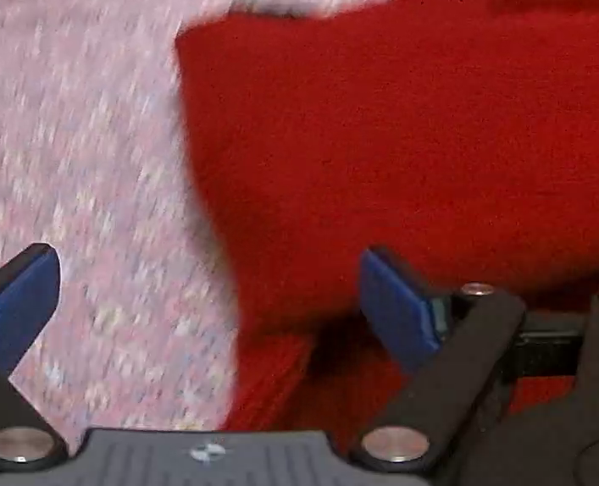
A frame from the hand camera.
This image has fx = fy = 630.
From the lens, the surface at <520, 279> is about 193 millimeters away.
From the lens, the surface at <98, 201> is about 258 millimeters away.
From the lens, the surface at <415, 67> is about 247 millimeters away.
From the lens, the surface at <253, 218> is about 207 millimeters away.
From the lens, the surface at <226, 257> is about 217 millimeters away.
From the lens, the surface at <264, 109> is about 230 millimeters away.
